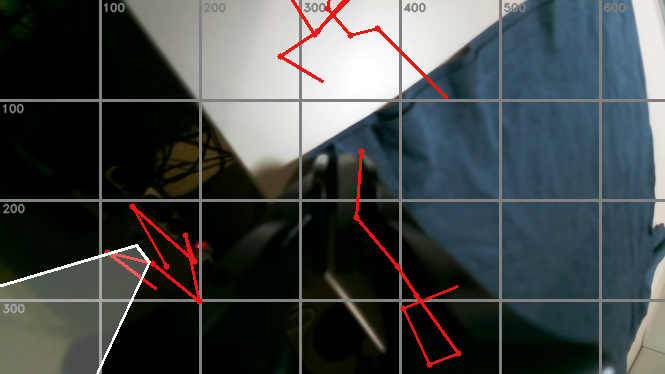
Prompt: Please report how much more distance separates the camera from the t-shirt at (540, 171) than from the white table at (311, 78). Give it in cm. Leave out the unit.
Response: 10

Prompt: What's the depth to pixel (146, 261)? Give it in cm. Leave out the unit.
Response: 72

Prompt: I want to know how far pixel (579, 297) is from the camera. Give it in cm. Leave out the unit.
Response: 29

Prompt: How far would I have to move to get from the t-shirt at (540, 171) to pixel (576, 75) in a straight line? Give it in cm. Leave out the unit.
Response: 10

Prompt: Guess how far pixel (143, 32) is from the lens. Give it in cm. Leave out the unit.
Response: 10

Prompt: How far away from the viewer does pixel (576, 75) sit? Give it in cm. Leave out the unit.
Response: 25

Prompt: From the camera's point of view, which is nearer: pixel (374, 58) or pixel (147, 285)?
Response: pixel (374, 58)

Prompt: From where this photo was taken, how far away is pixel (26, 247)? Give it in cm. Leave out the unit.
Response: 62

